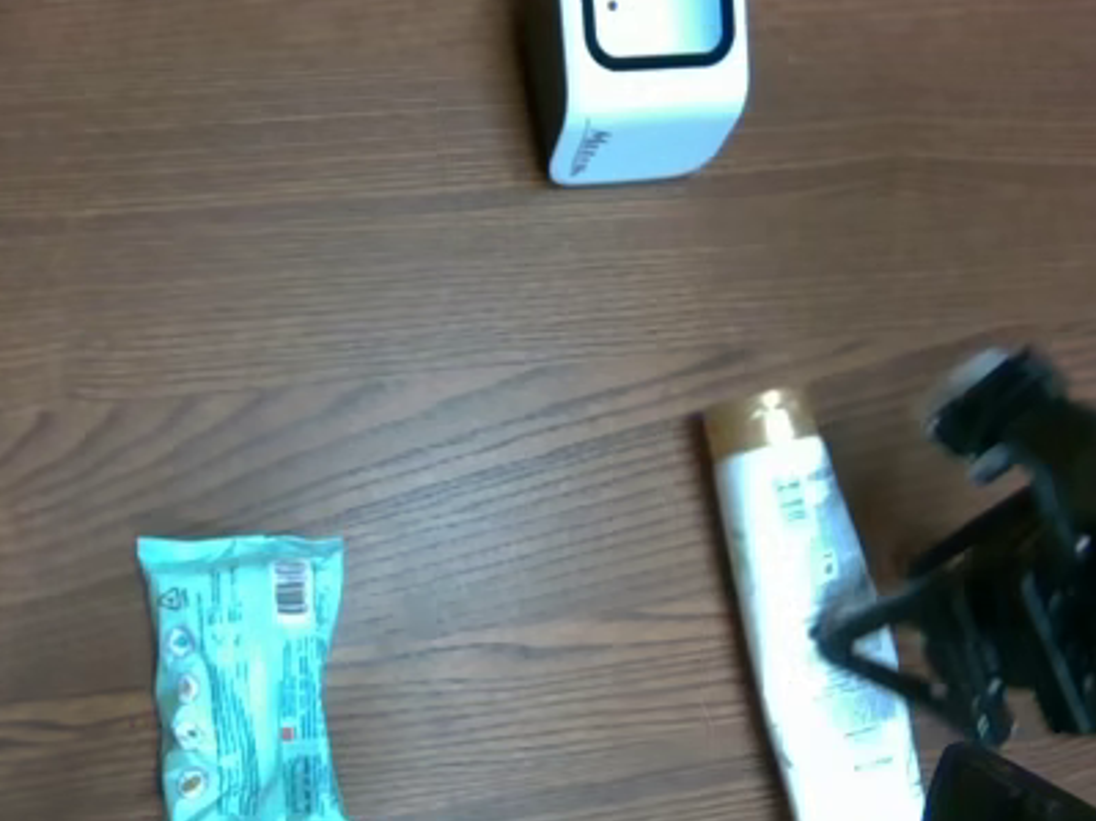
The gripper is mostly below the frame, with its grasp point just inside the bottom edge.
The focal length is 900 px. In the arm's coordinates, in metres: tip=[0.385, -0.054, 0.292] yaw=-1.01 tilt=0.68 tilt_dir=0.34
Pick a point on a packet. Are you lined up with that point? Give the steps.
Packet: at (245, 588)
Going straight down, the gripper lands at: (313, 698)
Offset right in the picture ≈ -0.030 m
Offset up in the picture ≈ 0.045 m
Picture right, in the arm's axes = (cos(yaw), sin(yaw)) = (cos(-1.01), sin(-1.01)) = (0.532, -0.847)
Picture up, in the arm's axes = (-sin(yaw), cos(yaw)) = (0.847, 0.532)
Move = offset right × picture right + offset up × picture up = -0.030 × (0.532, -0.847) + 0.045 × (0.847, 0.532) = (0.022, 0.049) m
Goal = tip + move = (0.385, -0.054) + (0.022, 0.049) = (0.407, -0.005) m
Length of the move = √(0.022² + 0.049²) = 0.054 m
Lined up (within 0.02 m)? 0.054 ≥ 0.02, so no
